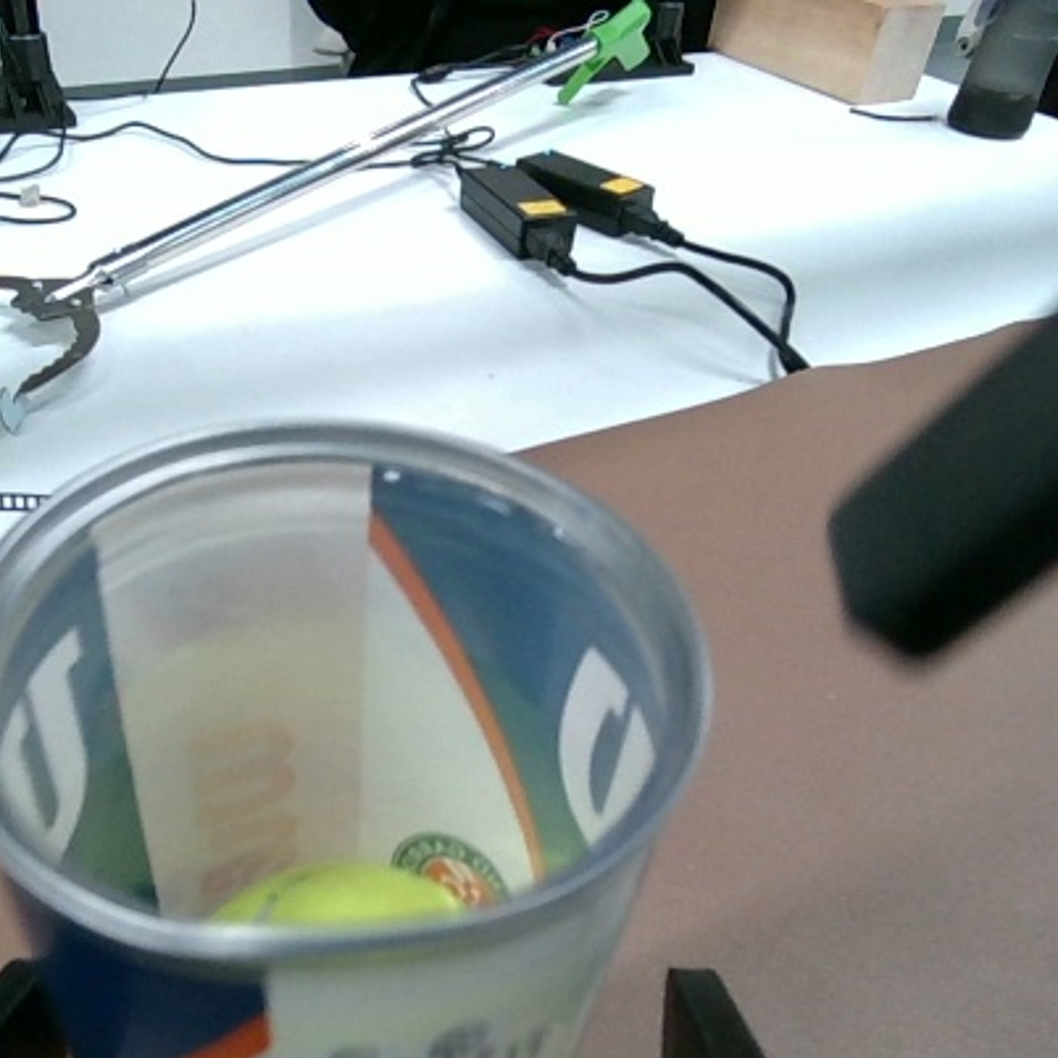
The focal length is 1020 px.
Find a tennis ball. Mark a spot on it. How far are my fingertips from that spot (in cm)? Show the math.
Where the fingertips would meet: at (365, 1029), depth ≈ 16.4 cm
Tennis ball: at (338, 898), depth ≈ 17.7 cm
Forward = object depth - fingertip depth = 17.7 - 16.4 = 1.3 cm
Right of the fingertips ≈ -0.5 cm
Down from the fingertips ≈ -1.8 cm
Distance = √(forward² + right² + down²) = √(1.3² + (-0.5)² + (-1.8)²) = 2.3 cm
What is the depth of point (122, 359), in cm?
57.1
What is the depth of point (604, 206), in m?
0.731
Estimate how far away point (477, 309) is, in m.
0.642
